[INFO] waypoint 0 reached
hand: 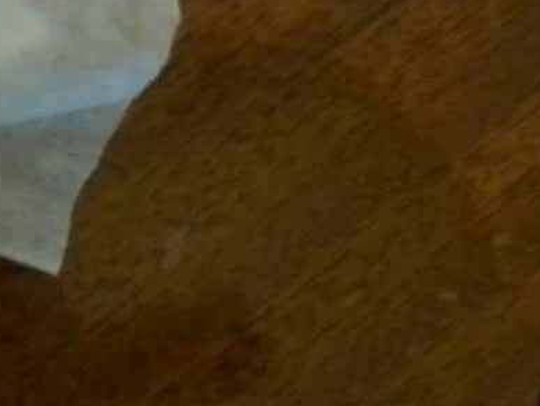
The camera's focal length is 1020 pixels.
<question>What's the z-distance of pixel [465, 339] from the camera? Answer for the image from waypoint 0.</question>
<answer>About 8.7in</answer>
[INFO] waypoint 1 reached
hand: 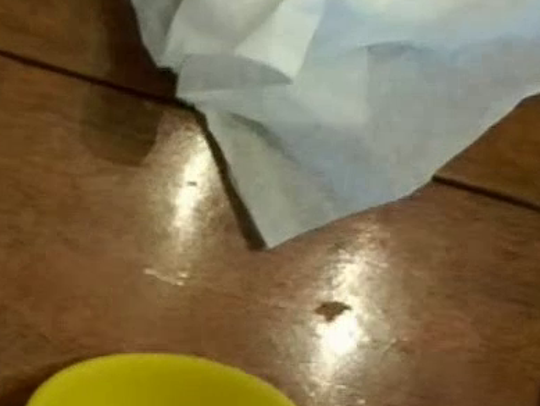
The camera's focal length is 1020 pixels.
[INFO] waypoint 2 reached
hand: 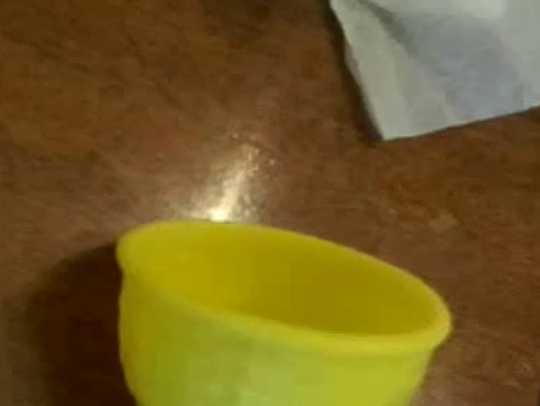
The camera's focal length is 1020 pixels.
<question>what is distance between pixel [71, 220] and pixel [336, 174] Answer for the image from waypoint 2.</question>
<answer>About 2.6in</answer>
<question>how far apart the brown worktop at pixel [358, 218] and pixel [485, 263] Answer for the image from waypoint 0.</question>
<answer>About 1.3in</answer>
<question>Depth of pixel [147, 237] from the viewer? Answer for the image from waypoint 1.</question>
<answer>About 10.0in</answer>
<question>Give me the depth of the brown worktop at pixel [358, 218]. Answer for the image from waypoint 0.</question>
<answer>About 8.1in</answer>
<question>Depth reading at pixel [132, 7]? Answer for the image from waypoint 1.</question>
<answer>About 10.3in</answer>
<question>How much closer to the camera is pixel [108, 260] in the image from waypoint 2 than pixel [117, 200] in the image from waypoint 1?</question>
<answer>1.6in</answer>
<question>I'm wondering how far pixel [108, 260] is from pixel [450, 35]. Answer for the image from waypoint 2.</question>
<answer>About 3.9in</answer>
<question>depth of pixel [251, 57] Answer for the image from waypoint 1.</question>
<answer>About 8.6in</answer>
